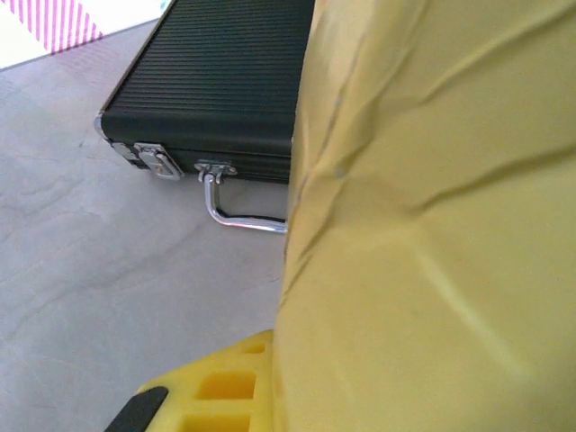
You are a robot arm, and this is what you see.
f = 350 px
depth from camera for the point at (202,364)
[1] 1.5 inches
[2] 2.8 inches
2

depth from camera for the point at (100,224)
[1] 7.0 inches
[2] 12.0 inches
2

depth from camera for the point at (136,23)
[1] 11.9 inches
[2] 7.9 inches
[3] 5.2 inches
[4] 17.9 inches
4

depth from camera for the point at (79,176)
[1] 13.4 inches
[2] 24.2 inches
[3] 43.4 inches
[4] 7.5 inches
1

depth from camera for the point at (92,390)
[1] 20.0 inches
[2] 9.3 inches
2

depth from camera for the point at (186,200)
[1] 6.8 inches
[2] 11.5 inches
2

